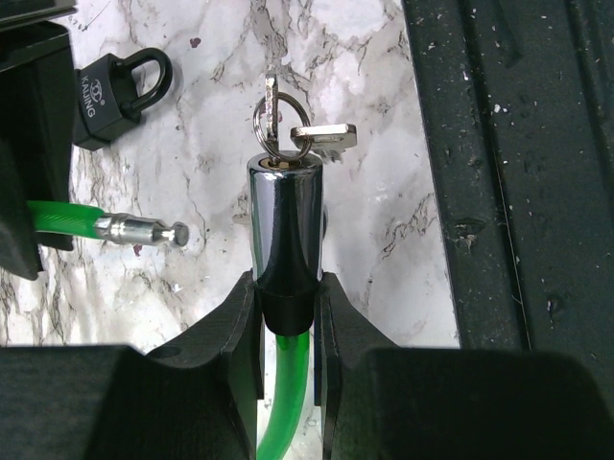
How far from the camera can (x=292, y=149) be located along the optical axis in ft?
0.729

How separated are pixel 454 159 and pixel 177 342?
0.163 metres

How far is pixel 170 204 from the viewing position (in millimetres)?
263

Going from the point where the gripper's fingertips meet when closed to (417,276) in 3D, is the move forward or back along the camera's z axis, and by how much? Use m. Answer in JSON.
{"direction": "forward", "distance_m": 0.046}

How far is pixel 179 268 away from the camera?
0.844 ft

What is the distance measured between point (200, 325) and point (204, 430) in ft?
0.102

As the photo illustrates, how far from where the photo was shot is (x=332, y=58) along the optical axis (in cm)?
22.0

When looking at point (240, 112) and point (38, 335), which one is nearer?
point (240, 112)

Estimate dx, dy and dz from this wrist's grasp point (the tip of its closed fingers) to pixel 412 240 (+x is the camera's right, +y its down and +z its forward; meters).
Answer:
(0.060, -0.016, 0.048)

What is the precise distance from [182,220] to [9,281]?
0.674ft

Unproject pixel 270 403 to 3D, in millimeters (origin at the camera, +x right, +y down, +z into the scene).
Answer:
(-24, 102, 225)

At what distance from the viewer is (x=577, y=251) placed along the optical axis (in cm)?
16.9

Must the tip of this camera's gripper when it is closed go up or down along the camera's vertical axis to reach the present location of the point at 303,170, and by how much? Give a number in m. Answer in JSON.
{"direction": "up", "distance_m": 0.037}

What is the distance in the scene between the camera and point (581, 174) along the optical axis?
0.169 metres

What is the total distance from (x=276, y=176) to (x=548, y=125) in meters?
0.145

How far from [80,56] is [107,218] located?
25.7cm

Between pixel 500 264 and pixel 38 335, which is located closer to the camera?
pixel 500 264

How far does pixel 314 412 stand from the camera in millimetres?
214

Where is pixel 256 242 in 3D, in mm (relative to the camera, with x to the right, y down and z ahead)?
(-17, 3, 120)

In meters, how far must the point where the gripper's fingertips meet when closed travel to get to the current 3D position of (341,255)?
0.068

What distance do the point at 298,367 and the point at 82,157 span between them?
0.883 ft

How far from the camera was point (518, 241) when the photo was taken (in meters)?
0.179

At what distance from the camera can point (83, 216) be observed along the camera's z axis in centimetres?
13.4

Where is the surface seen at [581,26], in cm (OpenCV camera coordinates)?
(12.5, -9.6, 17.2)

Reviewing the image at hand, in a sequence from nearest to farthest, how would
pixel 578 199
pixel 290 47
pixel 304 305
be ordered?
pixel 304 305 → pixel 578 199 → pixel 290 47

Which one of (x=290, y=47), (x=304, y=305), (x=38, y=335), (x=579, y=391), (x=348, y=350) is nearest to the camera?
(x=579, y=391)

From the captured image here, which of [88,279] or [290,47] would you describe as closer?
[290,47]
